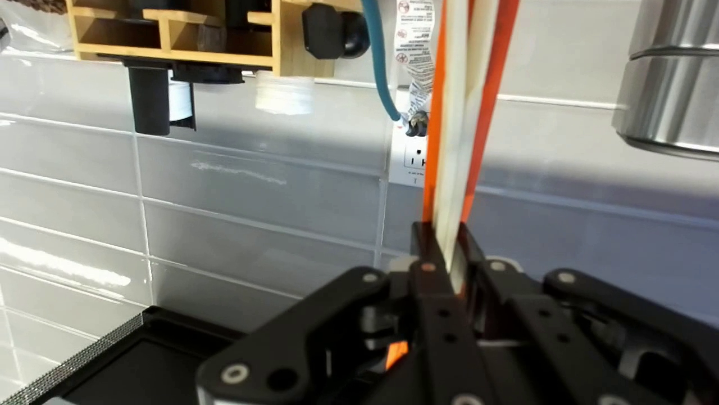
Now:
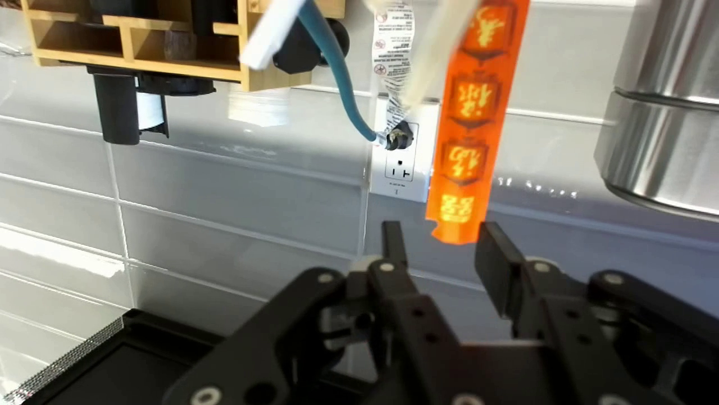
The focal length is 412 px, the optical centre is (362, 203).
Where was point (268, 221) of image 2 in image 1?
[289, 214]
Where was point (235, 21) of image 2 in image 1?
[268, 10]
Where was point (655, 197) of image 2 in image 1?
[676, 142]
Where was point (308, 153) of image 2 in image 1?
[329, 145]
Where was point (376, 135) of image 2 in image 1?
[400, 116]
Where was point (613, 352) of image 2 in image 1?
on the gripper
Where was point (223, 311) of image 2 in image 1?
[242, 306]
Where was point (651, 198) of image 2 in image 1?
[672, 143]
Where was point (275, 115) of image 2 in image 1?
[301, 104]
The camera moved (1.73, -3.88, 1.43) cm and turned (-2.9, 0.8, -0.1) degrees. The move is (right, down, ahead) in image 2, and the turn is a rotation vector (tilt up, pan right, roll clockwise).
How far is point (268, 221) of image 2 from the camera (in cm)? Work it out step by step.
In image 1: (289, 214)
Lens distortion: small
With the camera's turn undone = (289, 214) rotated by (2.9, -0.8, 0.1) degrees = (283, 193)
Shift in y = 193 - 221 = -28 px
Pixels from centre = 193 - 203 = -10 px
Depth = (focal length · move down - pixels from centre · move ahead) / shift = (412 · (-3.88) - (-10) · 1.43) / (-28) = (-1598.56 - (-14.3)) / (-28) = -1584.26 / (-28) = 56.6 cm
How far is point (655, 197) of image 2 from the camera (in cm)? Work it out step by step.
In image 1: (676, 142)
Lens distortion: small
With the camera's turn undone = (676, 142) rotated by (2.9, -0.8, 0.1) degrees = (670, 122)
Shift in y = 122 - 197 = -75 px
Pixels from centre = 122 - 203 = -81 px
Depth = (focal length · move down - pixels from centre · move ahead) / shift = (412 · (-3.88) - (-81) · 1.43) / (-75) = (-1598.56 - (-115.83)) / (-75) = -1482.73 / (-75) = 19.8 cm
